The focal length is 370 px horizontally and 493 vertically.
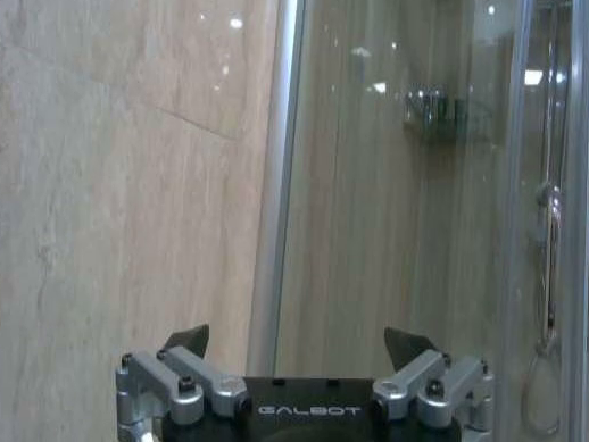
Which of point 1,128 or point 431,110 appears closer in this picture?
point 1,128

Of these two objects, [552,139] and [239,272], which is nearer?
[552,139]

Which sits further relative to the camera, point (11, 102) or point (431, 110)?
point (431, 110)

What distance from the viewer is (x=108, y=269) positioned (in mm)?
450

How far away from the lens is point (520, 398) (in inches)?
17.90

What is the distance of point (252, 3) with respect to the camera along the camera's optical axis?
25.00 inches

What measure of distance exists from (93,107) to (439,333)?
493 mm

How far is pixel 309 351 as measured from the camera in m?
0.614

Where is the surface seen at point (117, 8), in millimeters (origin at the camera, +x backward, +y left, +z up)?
(-444, 220, 198)

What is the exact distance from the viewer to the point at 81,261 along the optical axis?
1.389 feet

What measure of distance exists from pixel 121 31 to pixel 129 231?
0.622 ft

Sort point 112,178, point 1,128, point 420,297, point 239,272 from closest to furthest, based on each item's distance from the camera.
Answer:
point 1,128 → point 112,178 → point 420,297 → point 239,272

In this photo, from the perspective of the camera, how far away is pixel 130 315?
0.477m

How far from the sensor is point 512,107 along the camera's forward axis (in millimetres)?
487

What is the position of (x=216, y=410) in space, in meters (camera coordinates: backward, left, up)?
(-0.121, 0.026, -0.047)

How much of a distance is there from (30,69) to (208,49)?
251mm

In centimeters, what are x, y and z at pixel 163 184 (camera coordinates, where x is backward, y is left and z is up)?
(-50.6, 18.4, 3.9)

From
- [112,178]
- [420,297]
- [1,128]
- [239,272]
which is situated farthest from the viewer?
[239,272]

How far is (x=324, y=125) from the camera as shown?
64.8 cm

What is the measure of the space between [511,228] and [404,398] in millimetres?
426

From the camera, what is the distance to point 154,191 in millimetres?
495

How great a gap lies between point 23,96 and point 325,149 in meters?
0.433

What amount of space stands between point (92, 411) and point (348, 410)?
43.6 cm
